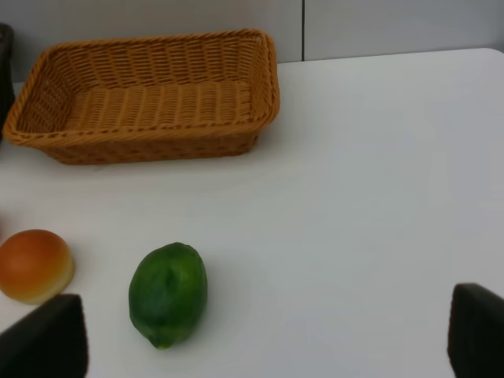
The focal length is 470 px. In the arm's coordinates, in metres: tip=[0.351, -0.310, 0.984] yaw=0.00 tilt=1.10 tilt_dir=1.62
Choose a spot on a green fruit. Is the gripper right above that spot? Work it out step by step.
Green fruit: at (167, 292)
Going straight down, the gripper lands: below the image
Gap right in the image: about -0.091 m
Gap up in the image: about 0.129 m
Image right, in the arm's axes = (cos(yaw), sin(yaw)) = (cos(0.00), sin(0.00)) = (1.000, 0.000)
Image up, in the arm's axes = (-sin(yaw), cos(yaw)) = (0.000, 1.000)
Move = gap right * image right + gap up * image up = -0.091 * (1.000, 0.000) + 0.129 * (0.000, 1.000) = (-0.091, 0.129) m
Goal = tip + move = (0.351, -0.310) + (-0.091, 0.129) = (0.260, -0.181) m
Length of the move = sqrt((-0.091)^2 + 0.129^2) = 0.158 m
Lined up (within 0.02 m)? 0.158 >= 0.02, so no
